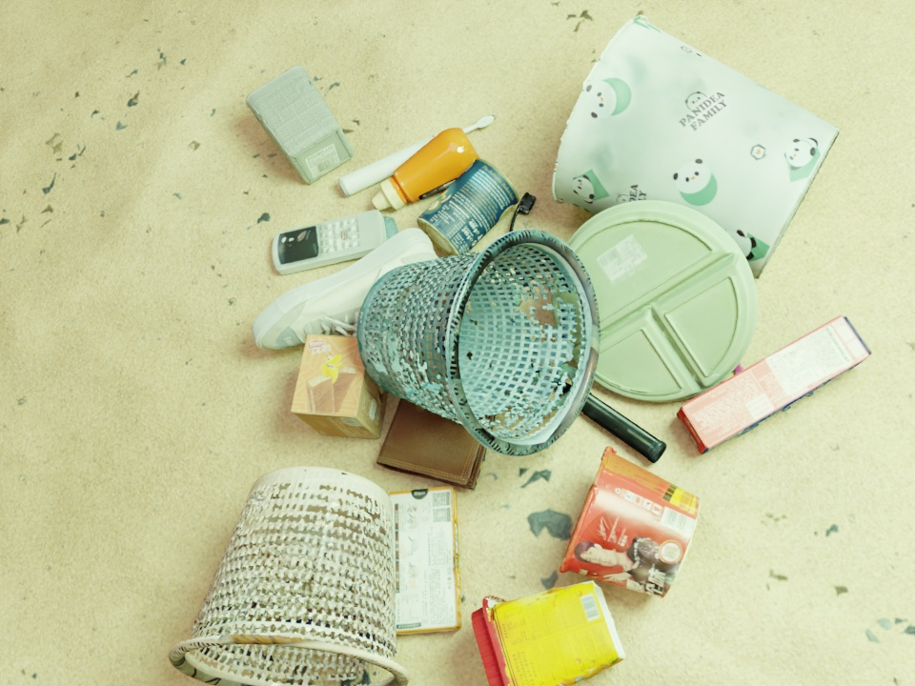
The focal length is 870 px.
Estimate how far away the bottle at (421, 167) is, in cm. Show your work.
Edge pixels: (375, 208), (467, 134)
True size across the line of sight ≈ 15.2 cm
Size in pixels = sqrt((467 - 375)^2 + (208 - 134)^2) = 118 px
Depth = focal length * true size / size in pixels = 870 * 15.2 / 118 = 112.1 cm
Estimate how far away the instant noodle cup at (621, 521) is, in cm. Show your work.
Edge pixels: (612, 447), (563, 572)
True size across the line of sight ≈ 13.6 cm
Size in pixels = sqrt((612 - 563)^2 + (572 - 447)^2) = 134 px
Depth = focal length * true size / size in pixels = 870 * 13.6 / 134 = 88.3 cm
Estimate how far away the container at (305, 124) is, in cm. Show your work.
Edge pixels: (272, 80), (331, 171)
True size across the line of sight ≈ 14.4 cm
Size in pixels = sqrt((331 - 272)^2 + (171 - 80)^2) = 108 px
Depth = focal length * true size / size in pixels = 870 * 14.4 / 108 = 116.0 cm
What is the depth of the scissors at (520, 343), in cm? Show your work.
Edge pixels: (530, 282), (530, 415)
True size across the line of sight ≈ 15.5 cm
Size in pixels = 415 - 282 = 133 px
Depth = focal length * true size / size in pixels = 870 * 15.5 / 133 = 101.4 cm
